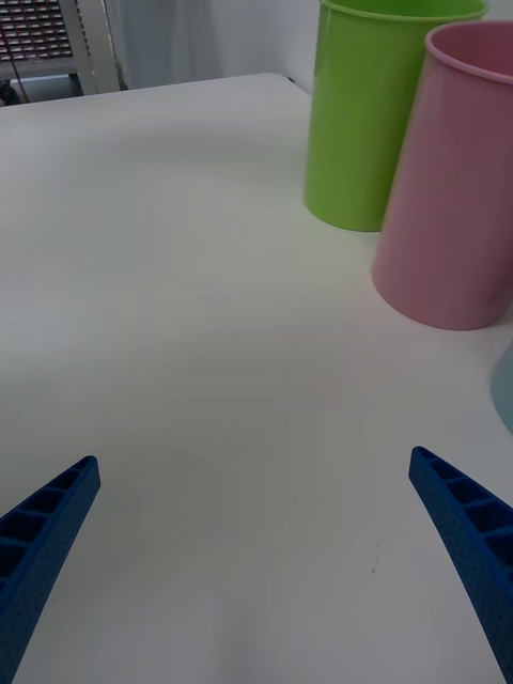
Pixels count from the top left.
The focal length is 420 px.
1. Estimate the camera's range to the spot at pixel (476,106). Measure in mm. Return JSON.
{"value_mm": 288}
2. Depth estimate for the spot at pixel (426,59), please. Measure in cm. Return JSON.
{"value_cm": 31.6}
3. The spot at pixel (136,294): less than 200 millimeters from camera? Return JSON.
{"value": false}
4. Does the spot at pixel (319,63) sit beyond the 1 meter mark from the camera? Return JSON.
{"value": false}
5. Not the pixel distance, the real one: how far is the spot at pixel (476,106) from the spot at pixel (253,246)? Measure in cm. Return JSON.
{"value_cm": 26.6}
